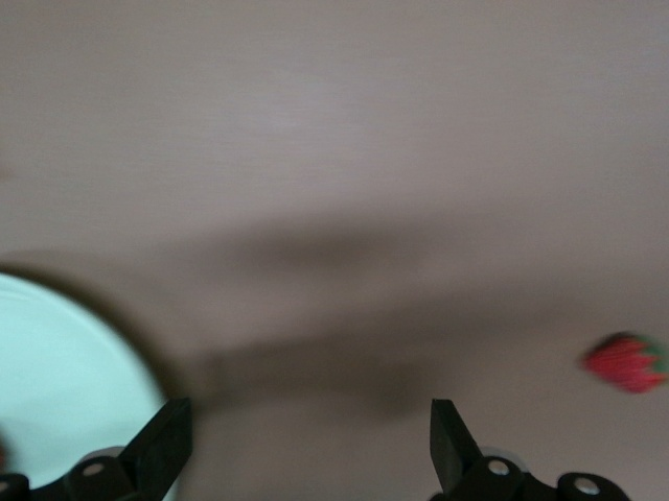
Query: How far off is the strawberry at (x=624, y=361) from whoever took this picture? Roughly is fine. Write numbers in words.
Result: Two hundred twenty-two millimetres
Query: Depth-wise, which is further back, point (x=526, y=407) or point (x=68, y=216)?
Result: Point (x=526, y=407)
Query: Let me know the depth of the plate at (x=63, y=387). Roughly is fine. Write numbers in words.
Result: Two hundred twelve millimetres
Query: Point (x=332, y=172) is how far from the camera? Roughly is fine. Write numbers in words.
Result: Two hundred seven millimetres
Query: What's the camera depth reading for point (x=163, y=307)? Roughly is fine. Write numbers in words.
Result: Two hundred thirteen millimetres
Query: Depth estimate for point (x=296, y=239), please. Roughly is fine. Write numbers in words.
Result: Two hundred twelve millimetres
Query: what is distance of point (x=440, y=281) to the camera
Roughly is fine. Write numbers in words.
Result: Two hundred twenty millimetres
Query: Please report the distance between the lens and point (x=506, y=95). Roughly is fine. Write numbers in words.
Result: Two hundred six millimetres
